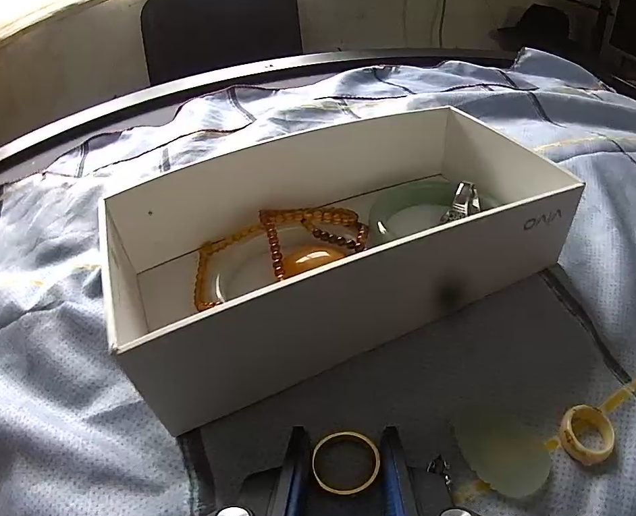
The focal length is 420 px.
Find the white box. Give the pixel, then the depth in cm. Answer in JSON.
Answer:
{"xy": [317, 343], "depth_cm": 12.8}

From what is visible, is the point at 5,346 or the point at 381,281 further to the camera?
the point at 5,346

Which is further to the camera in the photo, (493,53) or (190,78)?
(493,53)

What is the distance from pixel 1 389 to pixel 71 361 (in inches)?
1.45

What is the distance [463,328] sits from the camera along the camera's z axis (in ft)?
0.49

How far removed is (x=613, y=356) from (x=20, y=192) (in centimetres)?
40.5

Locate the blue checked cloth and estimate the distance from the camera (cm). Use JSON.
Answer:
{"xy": [7, 417], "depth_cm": 11.5}

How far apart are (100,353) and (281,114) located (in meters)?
0.24

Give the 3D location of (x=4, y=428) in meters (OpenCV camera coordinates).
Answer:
(-0.118, 0.055, 0.111)

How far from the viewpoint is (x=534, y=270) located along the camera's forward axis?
170mm

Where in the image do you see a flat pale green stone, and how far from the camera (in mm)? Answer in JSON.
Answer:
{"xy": [505, 461], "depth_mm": 107}

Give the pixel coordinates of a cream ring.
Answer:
[586,436]

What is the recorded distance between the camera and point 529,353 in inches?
5.47

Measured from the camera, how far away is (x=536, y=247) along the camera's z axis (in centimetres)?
15.7

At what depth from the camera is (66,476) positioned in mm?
104

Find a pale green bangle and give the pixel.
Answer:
[410,208]

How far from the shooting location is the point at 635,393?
4.71 inches

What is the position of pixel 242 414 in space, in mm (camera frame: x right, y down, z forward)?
(-26, 51, 129)

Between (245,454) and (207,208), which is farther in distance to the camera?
(207,208)

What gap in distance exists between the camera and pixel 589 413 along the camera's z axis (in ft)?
0.38

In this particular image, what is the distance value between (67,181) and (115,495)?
0.24 meters

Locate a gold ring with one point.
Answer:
(346, 463)

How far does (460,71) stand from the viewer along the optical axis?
0.46m
